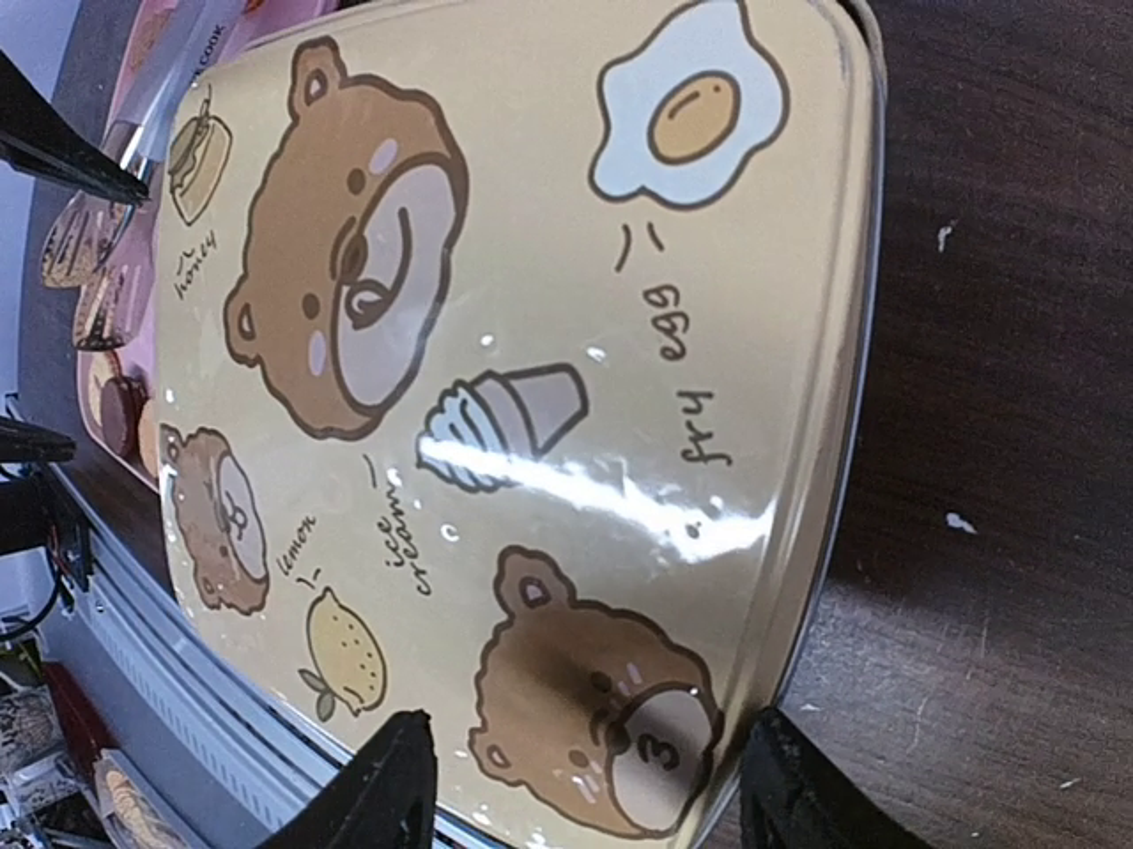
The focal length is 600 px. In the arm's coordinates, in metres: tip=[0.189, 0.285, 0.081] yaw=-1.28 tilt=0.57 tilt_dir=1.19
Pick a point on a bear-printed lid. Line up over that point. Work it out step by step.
Bear-printed lid: pixel (514, 273)
Where the gripper would land: (609, 713)
Error right in the picture ~ -0.014 m
Error up in the picture ~ 0.078 m
Picture right, in the arm's axes = (cos(yaw), sin(yaw)) = (cos(-1.28), sin(-1.28)) = (0.287, -0.958)
Picture up, in the arm's axes = (-sin(yaw), cos(yaw)) = (0.958, 0.287)
Move = error right * picture right + error up * picture up = -0.014 * (0.287, -0.958) + 0.078 * (0.958, 0.287) = (0.071, 0.036) m
Target = tip + move = (0.189, 0.285) + (0.071, 0.036) = (0.260, 0.321) m
Distance to move = sqrt(0.071**2 + 0.036**2) = 0.080 m
Already lined up (within 0.02 m)? 0.080 >= 0.02, so no
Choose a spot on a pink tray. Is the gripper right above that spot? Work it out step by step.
Pink tray: pixel (250, 25)
Where the gripper would land: (609, 713)
Error right in the picture ~ -0.195 m
Error up in the picture ~ 0.235 m
Picture right, in the arm's axes = (cos(yaw), sin(yaw)) = (cos(-1.28), sin(-1.28)) = (0.287, -0.958)
Picture up, in the arm's axes = (-sin(yaw), cos(yaw)) = (0.958, 0.287)
Move = error right * picture right + error up * picture up = -0.195 * (0.287, -0.958) + 0.235 * (0.958, 0.287) = (0.169, 0.254) m
Target = tip + move = (0.189, 0.285) + (0.169, 0.254) = (0.358, 0.539) m
Distance to move = sqrt(0.169**2 + 0.254**2) = 0.305 m
Lined up (within 0.02 m)? 0.305 >= 0.02, so no
